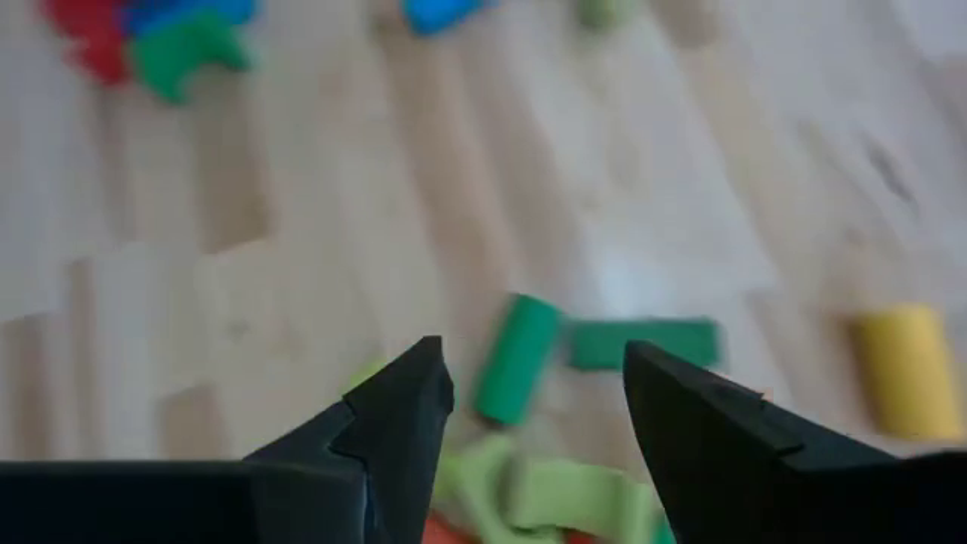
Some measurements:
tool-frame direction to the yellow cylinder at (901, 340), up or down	down
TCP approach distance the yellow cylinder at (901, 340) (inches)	4.1
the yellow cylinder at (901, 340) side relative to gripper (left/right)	right
